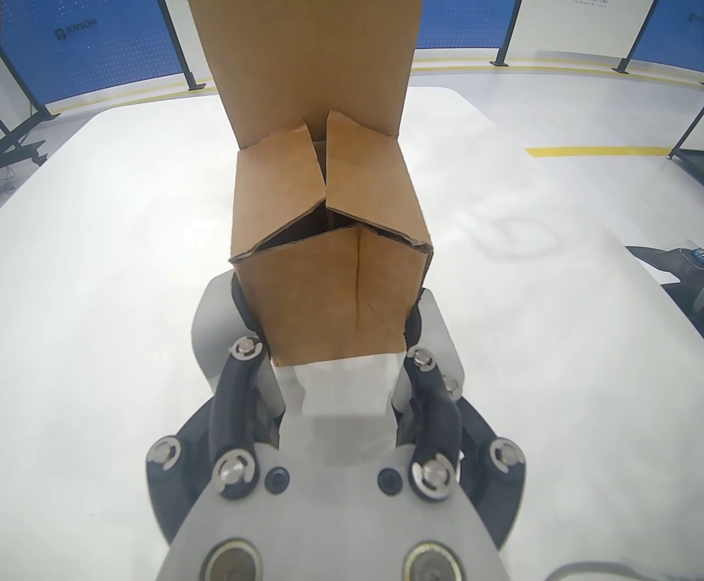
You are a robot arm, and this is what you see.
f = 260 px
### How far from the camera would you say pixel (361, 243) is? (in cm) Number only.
9.0

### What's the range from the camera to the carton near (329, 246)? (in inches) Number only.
3.5

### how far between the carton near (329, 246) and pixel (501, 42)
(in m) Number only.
3.735

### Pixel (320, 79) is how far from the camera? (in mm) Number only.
94

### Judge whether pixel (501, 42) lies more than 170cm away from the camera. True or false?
true

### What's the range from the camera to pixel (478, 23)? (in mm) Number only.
2239

